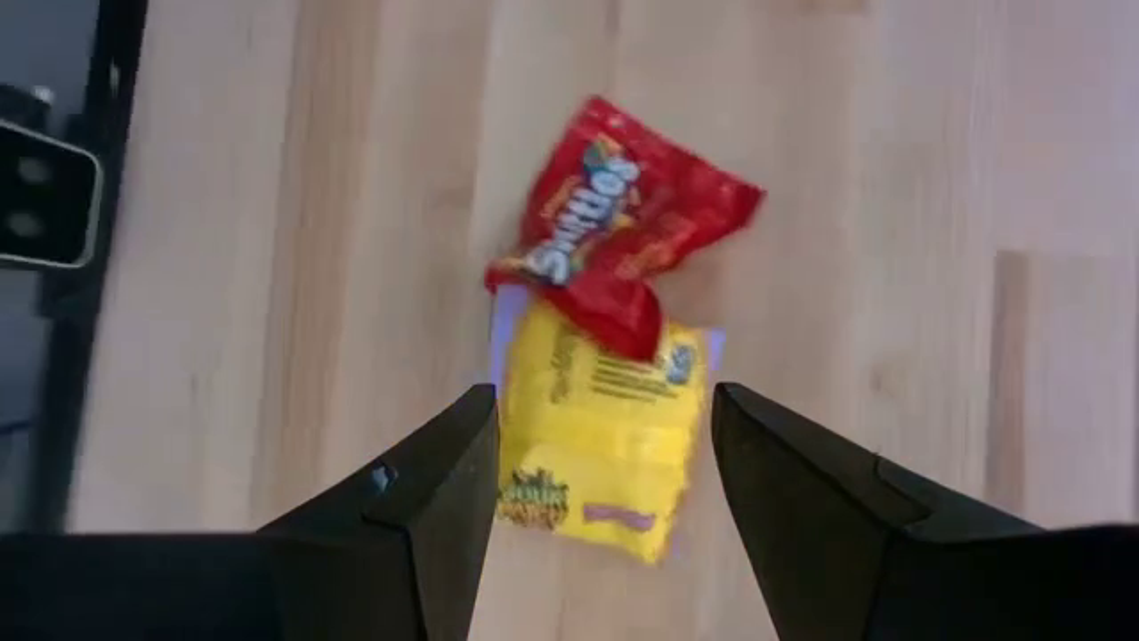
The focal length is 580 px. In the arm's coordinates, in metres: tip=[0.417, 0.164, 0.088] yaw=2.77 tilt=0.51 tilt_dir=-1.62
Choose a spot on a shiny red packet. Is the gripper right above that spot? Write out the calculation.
Shiny red packet: at (623, 221)
Spot straight below the gripper: (640, 405)
Offset right in the picture: about -0.004 m
Offset up in the picture: about 0.058 m
Picture right, in the arm's axes = (cos(yaw), sin(yaw)) = (cos(2.77), sin(2.77)) = (-0.932, 0.363)
Picture up, in the arm's axes = (-sin(yaw), cos(yaw)) = (-0.363, -0.932)
Move = offset right * picture right + offset up * picture up = -0.004 * (-0.932, 0.363) + 0.058 * (-0.363, -0.932) = (-0.017, -0.056) m
New position = tip + move = (0.417, 0.164) + (-0.017, -0.056) = (0.400, 0.108) m
Distance to move = sqrt((-0.017)^2 + (-0.056)^2) = 0.059 m
Lined up (within 0.02 m)? 0.059 >= 0.02, so no
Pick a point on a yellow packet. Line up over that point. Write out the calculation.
Yellow packet: at (597, 428)
Spot straight below the gripper: (640, 405)
Offset right in the picture: about -0.013 m
Offset up in the picture: about -0.007 m
Picture right, in the arm's axes = (cos(yaw), sin(yaw)) = (cos(2.77), sin(2.77)) = (-0.932, 0.363)
Picture up, in the arm's axes = (-sin(yaw), cos(yaw)) = (-0.363, -0.932)
Move = offset right * picture right + offset up * picture up = -0.013 * (-0.932, 0.363) + (-0.007) * (-0.363, -0.932) = (0.015, 0.002) m
New position = tip + move = (0.417, 0.164) + (0.015, 0.002) = (0.432, 0.166) m
Distance to move = sqrt(0.015^2 + 0.002^2) = 0.015 m
Lined up before moving (within 0.02 m)? 0.015 < 0.02, so yes
